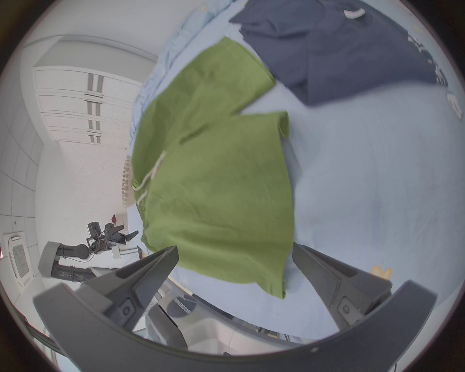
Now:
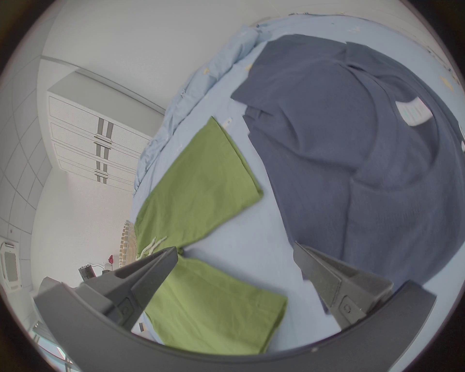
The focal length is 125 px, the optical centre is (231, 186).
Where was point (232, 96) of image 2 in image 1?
[230, 21]
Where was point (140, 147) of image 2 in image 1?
[133, 96]
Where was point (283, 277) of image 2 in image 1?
[270, 96]
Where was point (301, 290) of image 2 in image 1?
[285, 99]
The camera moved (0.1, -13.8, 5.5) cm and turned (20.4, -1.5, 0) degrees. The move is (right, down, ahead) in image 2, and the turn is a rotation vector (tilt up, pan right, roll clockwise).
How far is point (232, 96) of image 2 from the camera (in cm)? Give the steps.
Same point in image 1: (230, 21)
Lens distortion: too large to triangulate
Estimated depth ≈ 25.1 cm
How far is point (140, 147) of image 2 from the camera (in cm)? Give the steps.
Same point in image 1: (133, 96)
Lens distortion: too large to triangulate
Estimated depth ≈ 125.7 cm
